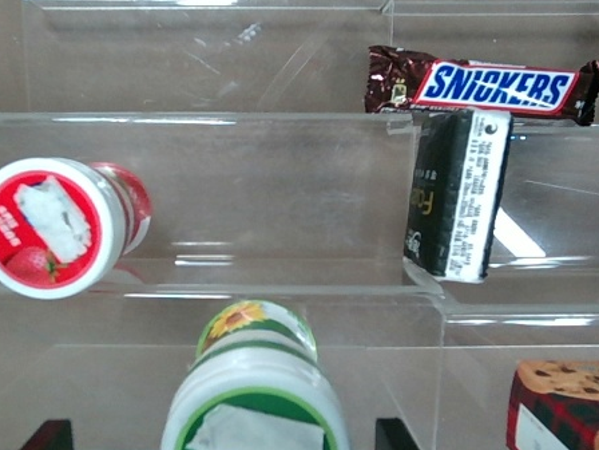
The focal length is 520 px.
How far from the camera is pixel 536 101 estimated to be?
32.5cm

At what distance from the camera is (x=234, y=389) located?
0.140 metres

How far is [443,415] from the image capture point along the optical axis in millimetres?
235

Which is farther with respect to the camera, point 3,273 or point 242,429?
point 3,273

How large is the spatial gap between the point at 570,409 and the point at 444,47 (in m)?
0.257

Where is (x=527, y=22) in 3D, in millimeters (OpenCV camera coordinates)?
(155, -138, 369)

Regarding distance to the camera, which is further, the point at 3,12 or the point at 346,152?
the point at 3,12

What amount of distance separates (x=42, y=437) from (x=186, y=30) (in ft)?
0.965

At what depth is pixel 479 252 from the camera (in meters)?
0.233

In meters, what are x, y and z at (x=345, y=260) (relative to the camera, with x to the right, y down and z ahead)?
(0.026, 0.021, 0.304)

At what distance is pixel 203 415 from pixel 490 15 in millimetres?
338

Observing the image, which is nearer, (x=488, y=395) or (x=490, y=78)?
(x=488, y=395)

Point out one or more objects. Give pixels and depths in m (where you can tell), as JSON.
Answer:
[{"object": "clear acrylic riser", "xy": [226, 259]}, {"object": "red gum", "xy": [52, 228], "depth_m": 0.188}]

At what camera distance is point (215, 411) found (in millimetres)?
139

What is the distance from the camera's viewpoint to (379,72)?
330mm

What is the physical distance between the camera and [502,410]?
0.772 ft

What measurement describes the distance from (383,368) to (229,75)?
0.225 metres

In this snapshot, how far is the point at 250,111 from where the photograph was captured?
359mm
